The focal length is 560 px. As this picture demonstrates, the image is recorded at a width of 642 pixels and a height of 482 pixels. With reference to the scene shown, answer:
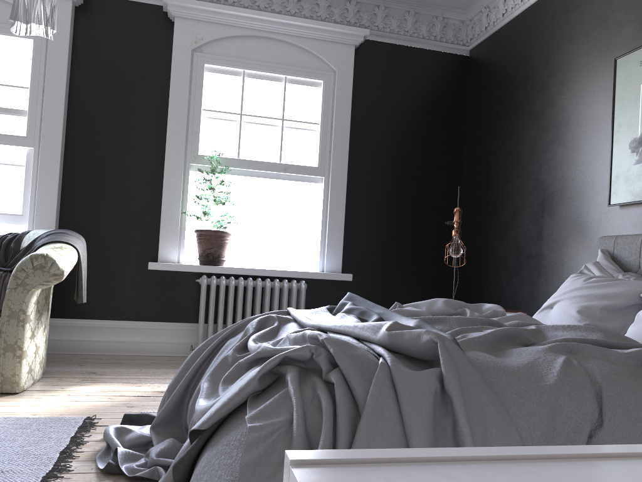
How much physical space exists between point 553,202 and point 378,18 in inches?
111

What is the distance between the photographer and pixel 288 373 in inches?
67.4

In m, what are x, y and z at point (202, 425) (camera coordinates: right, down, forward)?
(-0.38, 0.55, 1.76)

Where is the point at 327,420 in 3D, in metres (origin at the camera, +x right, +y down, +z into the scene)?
(0.02, 0.46, 1.52)

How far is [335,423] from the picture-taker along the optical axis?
157 centimetres

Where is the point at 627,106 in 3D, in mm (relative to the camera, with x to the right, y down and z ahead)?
(2142, -1016, 3880)

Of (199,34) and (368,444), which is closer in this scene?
(368,444)

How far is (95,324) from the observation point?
5.33 metres

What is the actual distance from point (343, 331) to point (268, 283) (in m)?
3.34

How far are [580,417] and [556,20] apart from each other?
4.12 metres

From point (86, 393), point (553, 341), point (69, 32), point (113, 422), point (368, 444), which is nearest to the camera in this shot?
point (368, 444)

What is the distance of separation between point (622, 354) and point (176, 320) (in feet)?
14.1

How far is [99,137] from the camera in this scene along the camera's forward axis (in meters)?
5.38

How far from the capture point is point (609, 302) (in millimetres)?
3132

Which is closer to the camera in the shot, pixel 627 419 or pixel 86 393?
pixel 627 419

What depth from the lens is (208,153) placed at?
18.2 feet

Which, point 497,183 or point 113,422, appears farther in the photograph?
point 497,183

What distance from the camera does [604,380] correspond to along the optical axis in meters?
1.94

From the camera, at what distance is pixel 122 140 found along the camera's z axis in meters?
5.43

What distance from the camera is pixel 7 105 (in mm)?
5117

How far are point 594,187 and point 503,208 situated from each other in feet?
4.05

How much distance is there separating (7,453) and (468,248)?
4734 millimetres

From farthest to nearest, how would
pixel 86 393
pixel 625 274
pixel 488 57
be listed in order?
pixel 488 57, pixel 86 393, pixel 625 274
